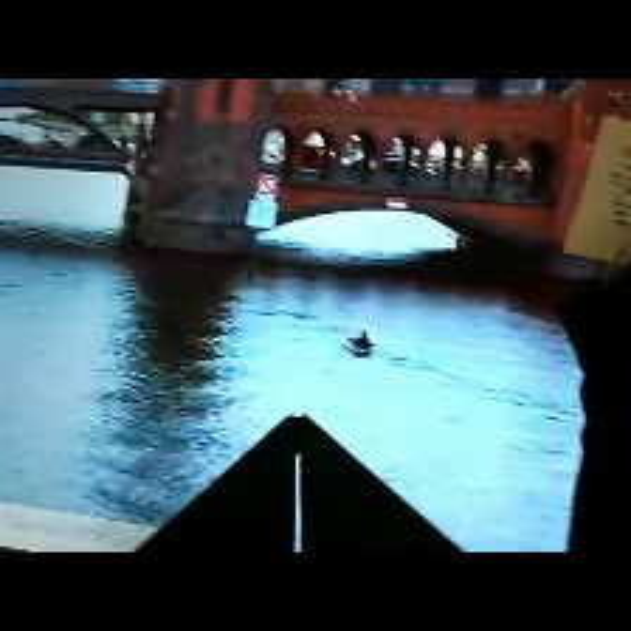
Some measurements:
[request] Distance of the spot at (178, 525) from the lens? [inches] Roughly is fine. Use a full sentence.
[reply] The camera sees the spot at (178, 525) at a depth of 4 inches.
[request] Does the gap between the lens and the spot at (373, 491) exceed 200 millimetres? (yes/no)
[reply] no
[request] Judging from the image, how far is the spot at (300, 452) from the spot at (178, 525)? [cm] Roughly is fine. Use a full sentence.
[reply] The distance separating the spot at (300, 452) and the spot at (178, 525) is roughly 4 centimetres.
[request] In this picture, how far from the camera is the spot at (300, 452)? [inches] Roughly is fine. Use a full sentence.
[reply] Measured from the camera, the spot at (300, 452) is 6 inches away.
